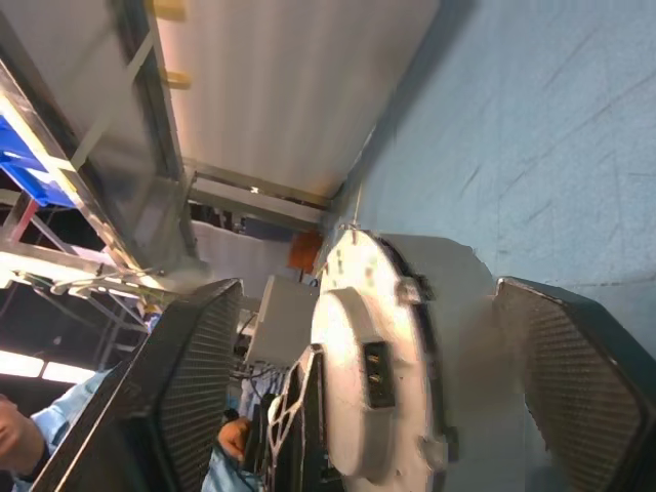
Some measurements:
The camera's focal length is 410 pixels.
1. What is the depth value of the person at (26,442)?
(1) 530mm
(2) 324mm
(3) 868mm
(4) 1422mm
(3)
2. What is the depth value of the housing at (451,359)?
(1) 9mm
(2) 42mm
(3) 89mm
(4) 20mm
(3)
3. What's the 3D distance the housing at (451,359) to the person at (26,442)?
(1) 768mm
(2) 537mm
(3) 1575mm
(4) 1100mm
(4)
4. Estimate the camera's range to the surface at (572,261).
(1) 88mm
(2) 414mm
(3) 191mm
(3)
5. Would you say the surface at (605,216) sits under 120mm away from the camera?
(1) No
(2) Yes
(1)
